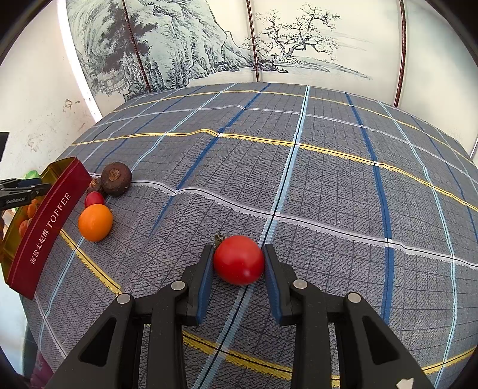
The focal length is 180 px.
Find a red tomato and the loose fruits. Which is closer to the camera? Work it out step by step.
Red tomato: at (239, 259), depth ≈ 9.9 cm
Loose fruits: at (96, 222), depth ≈ 13.8 cm
Compare the depths: 9.9 < 13.8
Answer: red tomato
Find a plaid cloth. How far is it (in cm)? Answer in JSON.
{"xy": [329, 194], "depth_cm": 15.5}
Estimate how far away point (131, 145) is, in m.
0.277
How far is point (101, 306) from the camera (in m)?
0.107
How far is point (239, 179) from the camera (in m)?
0.180
